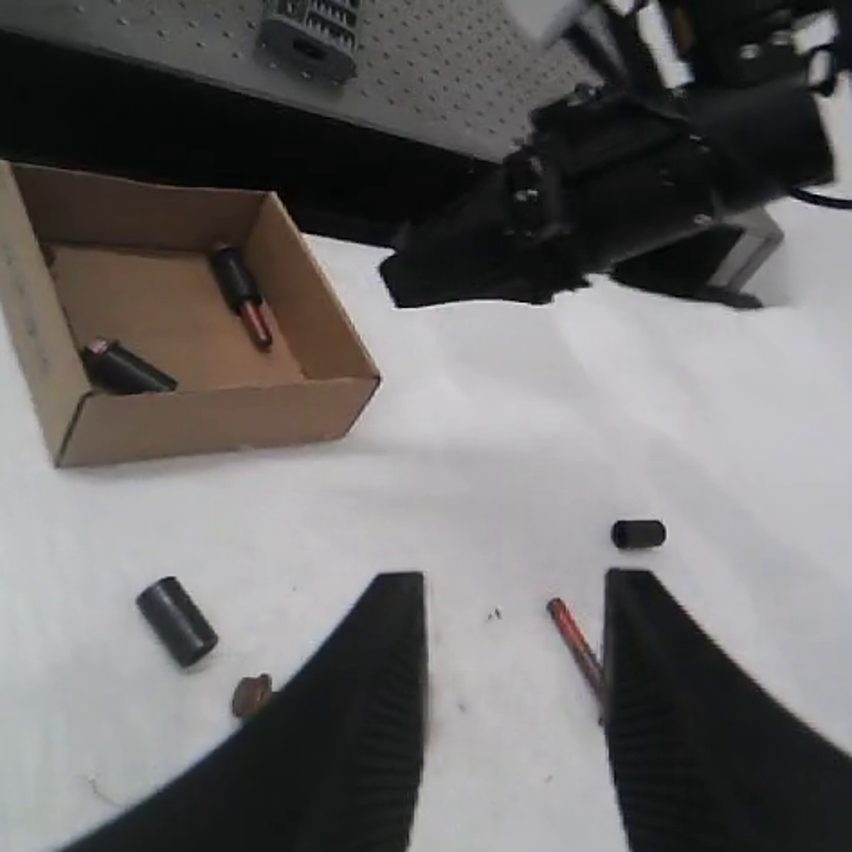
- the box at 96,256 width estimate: 15.4cm
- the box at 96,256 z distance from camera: 47.6cm
